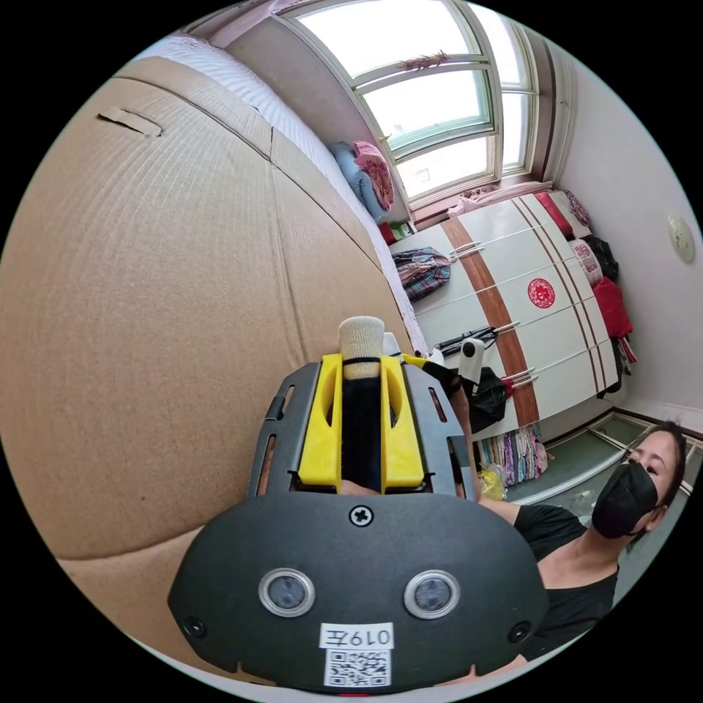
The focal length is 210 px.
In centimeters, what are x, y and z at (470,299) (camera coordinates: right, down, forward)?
(172.8, -83.8, 272.1)

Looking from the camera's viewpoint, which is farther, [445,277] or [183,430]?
[445,277]

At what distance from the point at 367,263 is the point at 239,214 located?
708mm

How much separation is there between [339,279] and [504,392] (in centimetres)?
285.0

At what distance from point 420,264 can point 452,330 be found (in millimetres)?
1070

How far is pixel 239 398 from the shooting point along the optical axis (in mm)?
173

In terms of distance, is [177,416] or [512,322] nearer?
[177,416]

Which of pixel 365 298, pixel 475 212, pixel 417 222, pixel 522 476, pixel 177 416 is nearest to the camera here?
pixel 177 416

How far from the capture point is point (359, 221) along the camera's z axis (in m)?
1.096

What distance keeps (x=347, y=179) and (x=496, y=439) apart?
3711mm

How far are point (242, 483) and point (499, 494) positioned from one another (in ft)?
10.445

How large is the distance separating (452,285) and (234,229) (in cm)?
323.6

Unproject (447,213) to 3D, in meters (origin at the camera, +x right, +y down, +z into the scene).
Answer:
(1.670, -2.548, 2.941)

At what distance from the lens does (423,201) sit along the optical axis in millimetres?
3182

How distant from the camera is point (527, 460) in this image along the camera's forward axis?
6.883ft

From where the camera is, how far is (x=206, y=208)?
0.578ft

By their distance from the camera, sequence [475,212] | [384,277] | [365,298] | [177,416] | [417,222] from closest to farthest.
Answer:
[177,416] < [365,298] < [384,277] < [475,212] < [417,222]

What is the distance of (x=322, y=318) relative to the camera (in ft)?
1.170

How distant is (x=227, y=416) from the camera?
155mm

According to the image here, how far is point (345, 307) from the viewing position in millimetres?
464

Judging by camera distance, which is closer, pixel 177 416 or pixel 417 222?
pixel 177 416

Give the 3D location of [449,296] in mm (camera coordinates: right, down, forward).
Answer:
(1447, -897, 2853)

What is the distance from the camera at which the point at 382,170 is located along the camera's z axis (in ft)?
5.343
